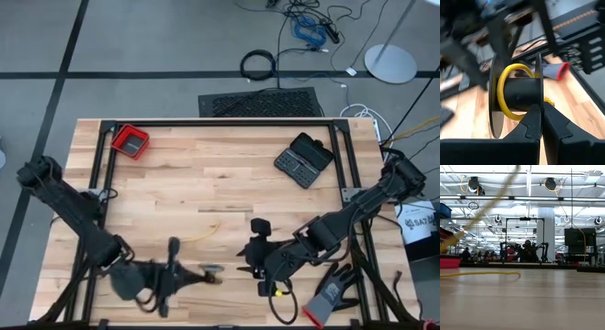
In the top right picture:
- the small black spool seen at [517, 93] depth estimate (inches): 4.6
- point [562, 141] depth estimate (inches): 2.3
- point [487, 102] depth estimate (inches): 21.8
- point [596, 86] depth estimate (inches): 52.4
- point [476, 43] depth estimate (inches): 8.9
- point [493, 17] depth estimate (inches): 7.7
